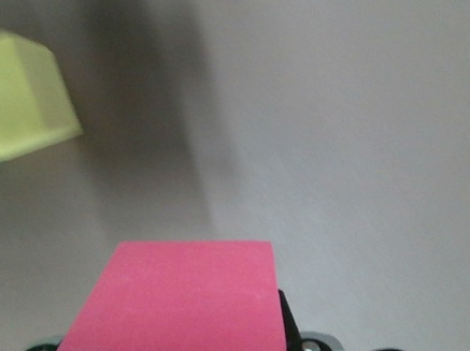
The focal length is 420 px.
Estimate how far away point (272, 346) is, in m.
0.112
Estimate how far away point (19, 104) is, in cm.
22.2
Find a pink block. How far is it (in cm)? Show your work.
Position in the image: (176, 330)
Edge pixels: (72, 326), (282, 326)
Apparent size = 282 - 72 = 210 px
Physical size ~ 6.1 cm
Distance from the camera = focal length * physical size / apparent size = 420 * 6.1 / 210 = 12.2 cm
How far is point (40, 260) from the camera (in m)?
0.295
